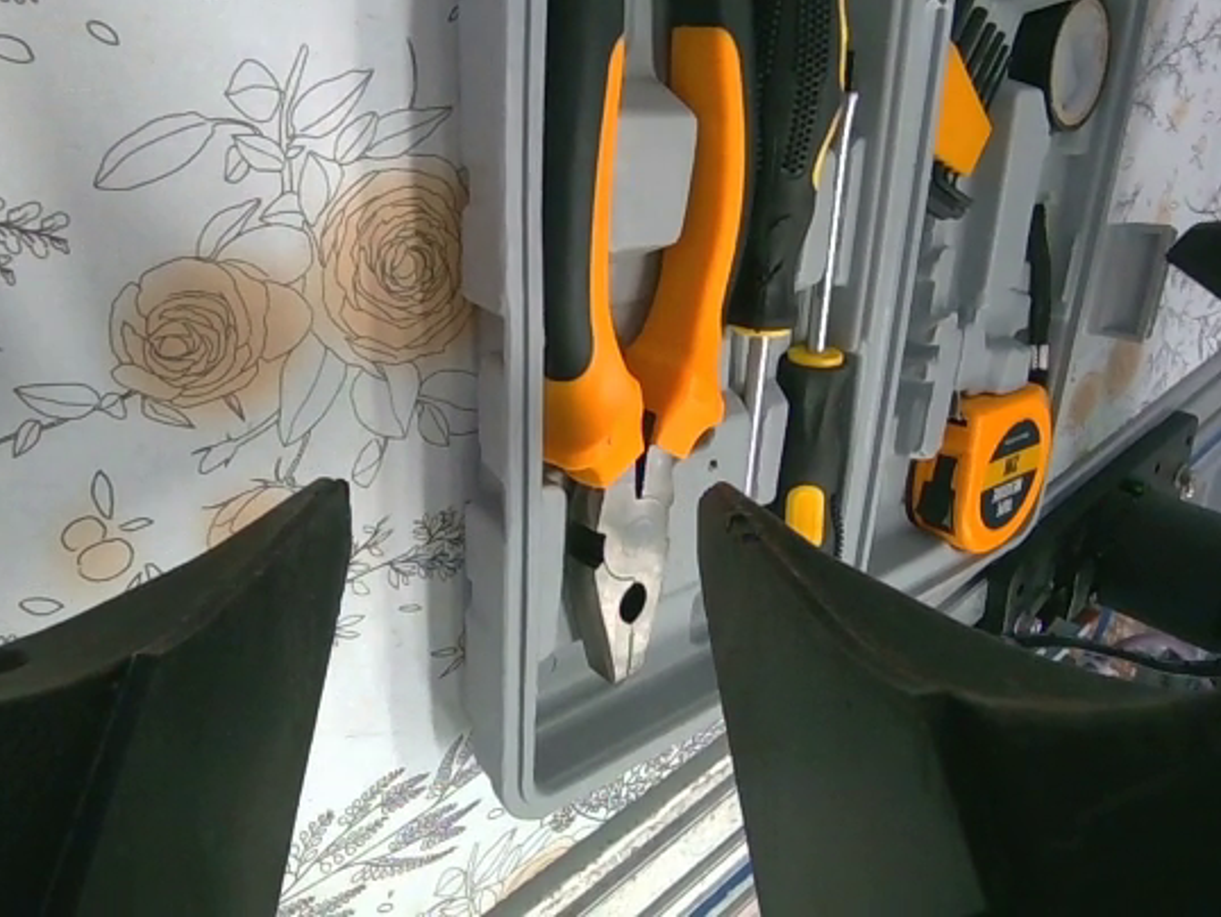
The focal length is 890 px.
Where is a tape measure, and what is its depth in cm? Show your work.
Location: (972, 495)
Edges: (942, 534), (1040, 386)
Apparent size = √((1040 − 942)² + (534 − 386)²) = 178 px
Real size ≈ 6.2 cm
Distance = focal length × real size / apparent size = 890 × 6.2 / 178 = 31.0 cm
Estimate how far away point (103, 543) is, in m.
0.149
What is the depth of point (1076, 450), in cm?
40.9
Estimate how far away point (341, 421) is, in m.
0.171
